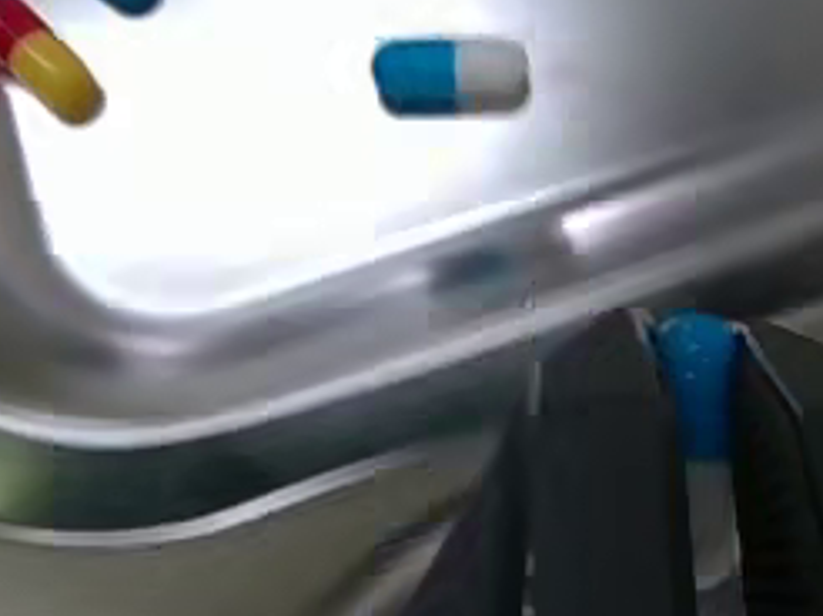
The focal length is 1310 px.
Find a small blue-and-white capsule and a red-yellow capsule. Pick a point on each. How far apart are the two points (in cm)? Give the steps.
Small blue-and-white capsule: at (423, 71), depth ~ 17.1 cm
Red-yellow capsule: at (5, 21), depth ~ 16.7 cm
Offset across the image ~ 5.4 cm
Depth offset = 17.1 - 16.7 = 0.4 cm
Total distance = sqrt(offset across the image**2 + depth offset**2) = sqrt(5.4**2 + 0.4**2) = 5.4 cm
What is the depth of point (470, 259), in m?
0.171
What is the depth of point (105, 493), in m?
0.134
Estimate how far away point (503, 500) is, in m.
0.077
